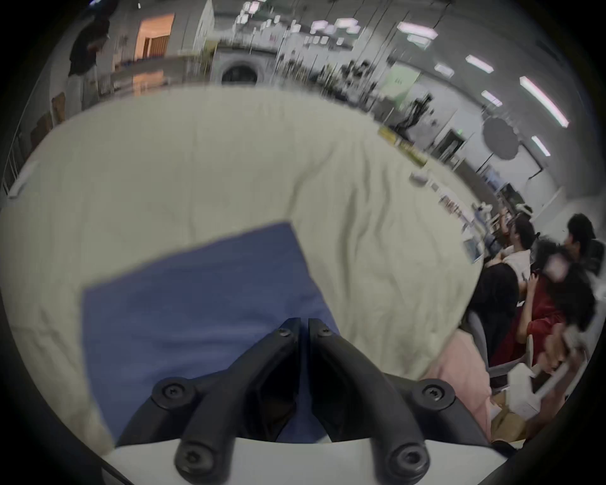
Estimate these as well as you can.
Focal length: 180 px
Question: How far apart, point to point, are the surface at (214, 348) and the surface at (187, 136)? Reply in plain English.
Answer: It's about 13.9 in.

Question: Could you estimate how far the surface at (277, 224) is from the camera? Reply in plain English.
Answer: Roughly 8.3 in from the viewpoint.

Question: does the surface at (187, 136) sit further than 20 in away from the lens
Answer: No.

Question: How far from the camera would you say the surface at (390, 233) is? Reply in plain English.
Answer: Maybe 11.1 in.

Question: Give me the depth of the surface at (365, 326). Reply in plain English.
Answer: It's 7.1 in away.

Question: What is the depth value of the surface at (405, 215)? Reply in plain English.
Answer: 13.2 in or so.

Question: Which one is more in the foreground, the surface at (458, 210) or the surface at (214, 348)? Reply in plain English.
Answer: It looks like the surface at (214, 348) is nearer.

